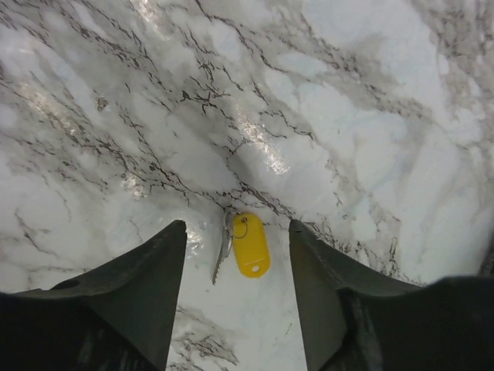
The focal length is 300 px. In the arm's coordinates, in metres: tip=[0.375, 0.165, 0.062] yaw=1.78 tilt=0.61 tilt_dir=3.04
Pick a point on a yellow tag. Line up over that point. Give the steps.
Yellow tag: at (249, 243)
Spot straight below the gripper: (225, 200)
Error right in the picture ≈ 0.013 m
Error up in the picture ≈ -0.028 m
Picture right, in the arm's axes = (cos(yaw), sin(yaw)) = (cos(1.78), sin(1.78)) = (-0.208, 0.978)
Picture up, in the arm's axes = (-sin(yaw), cos(yaw)) = (-0.978, -0.208)
Move = error right × picture right + error up × picture up = 0.013 × (-0.208, 0.978) + (-0.028) × (-0.978, -0.208) = (0.025, 0.019) m
Goal = tip + move = (0.375, 0.165) + (0.025, 0.019) = (0.400, 0.184) m
Distance to move = √(0.025² + 0.019²) = 0.031 m
Lined up already (within 0.02 m)? 0.031 ≥ 0.02, so no
